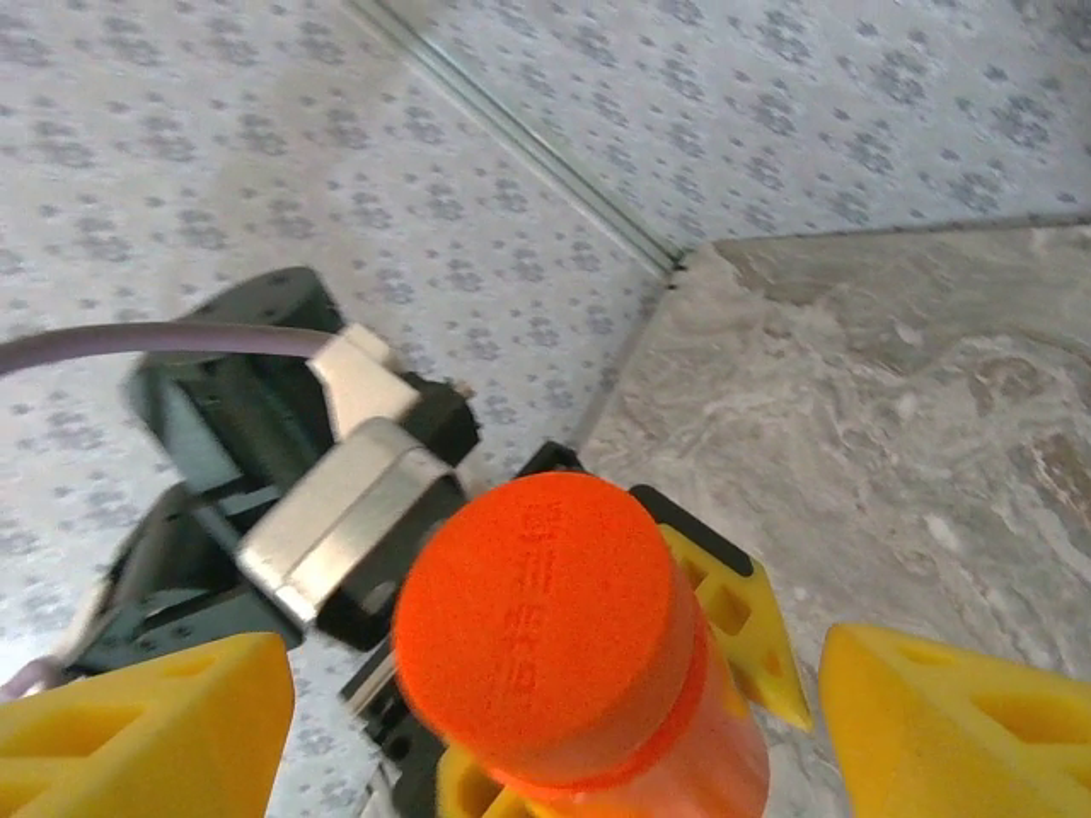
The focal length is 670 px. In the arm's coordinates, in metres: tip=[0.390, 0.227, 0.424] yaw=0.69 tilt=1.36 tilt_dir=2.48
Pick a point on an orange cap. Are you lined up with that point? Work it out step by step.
Orange cap: at (548, 621)
Going straight down, the gripper lands at: (555, 661)
Offset right in the image ≈ 0.010 m
Offset up in the image ≈ -0.002 m
Image right, in the arm's axes = (cos(yaw), sin(yaw)) = (cos(0.69), sin(0.69)) = (0.771, 0.637)
Image up, in the arm's axes = (-sin(yaw), cos(yaw)) = (-0.637, 0.771)
Move = offset right × image right + offset up × image up = 0.010 × (0.771, 0.637) + (-0.002) × (-0.637, 0.771) = (0.009, 0.005) m
Target = tip + move = (0.390, 0.227) + (0.009, 0.005) = (0.399, 0.232) m
Distance to move = √(0.009² + 0.005²) = 0.010 m
Lined up (within 0.02 m)? 0.010 < 0.02, so yes
